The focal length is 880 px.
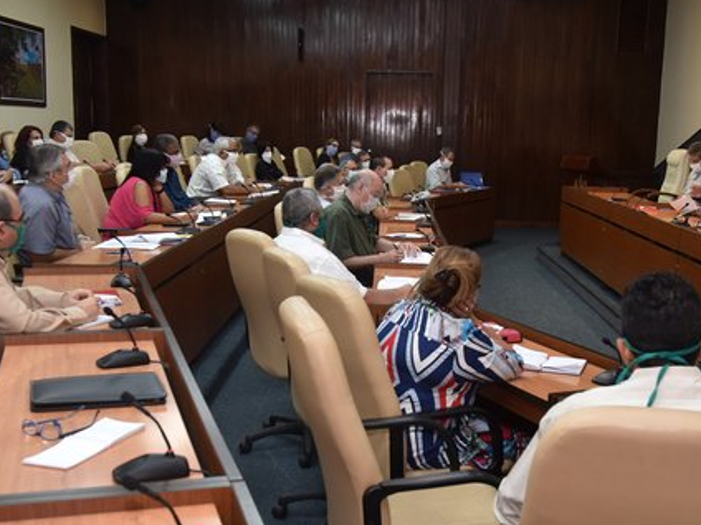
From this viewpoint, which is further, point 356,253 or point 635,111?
point 635,111

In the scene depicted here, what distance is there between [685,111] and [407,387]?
1029 centimetres

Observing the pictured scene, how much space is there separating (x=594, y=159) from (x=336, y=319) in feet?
33.7

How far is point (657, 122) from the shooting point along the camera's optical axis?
12.9 metres

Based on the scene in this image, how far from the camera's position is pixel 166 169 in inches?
267

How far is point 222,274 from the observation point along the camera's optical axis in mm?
5988

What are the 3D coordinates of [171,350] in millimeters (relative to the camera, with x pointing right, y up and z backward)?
(-507, -253, -2519)

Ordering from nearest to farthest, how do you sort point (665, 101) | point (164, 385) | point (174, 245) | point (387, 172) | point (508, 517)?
point (508, 517) < point (164, 385) < point (174, 245) < point (387, 172) < point (665, 101)

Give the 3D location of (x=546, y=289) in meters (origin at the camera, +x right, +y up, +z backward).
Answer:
(1.81, -0.25, -8.07)

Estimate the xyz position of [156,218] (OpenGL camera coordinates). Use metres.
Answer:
(-1.28, 0.28, -5.94)

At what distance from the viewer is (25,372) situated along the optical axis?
2384 millimetres

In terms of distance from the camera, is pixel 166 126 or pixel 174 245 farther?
pixel 166 126

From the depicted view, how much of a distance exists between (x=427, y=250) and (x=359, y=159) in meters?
6.16

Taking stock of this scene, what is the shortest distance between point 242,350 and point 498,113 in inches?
339

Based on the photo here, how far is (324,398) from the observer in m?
1.86

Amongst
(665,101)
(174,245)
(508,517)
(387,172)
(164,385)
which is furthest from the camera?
(665,101)

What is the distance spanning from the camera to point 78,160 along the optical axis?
346 inches

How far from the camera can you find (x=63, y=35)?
1207 centimetres

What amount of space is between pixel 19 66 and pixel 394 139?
5.51 meters

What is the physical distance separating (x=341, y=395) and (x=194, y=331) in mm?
3478

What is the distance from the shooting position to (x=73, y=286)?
12.3 feet

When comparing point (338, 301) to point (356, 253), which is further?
point (356, 253)

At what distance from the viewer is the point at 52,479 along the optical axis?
1.66 m
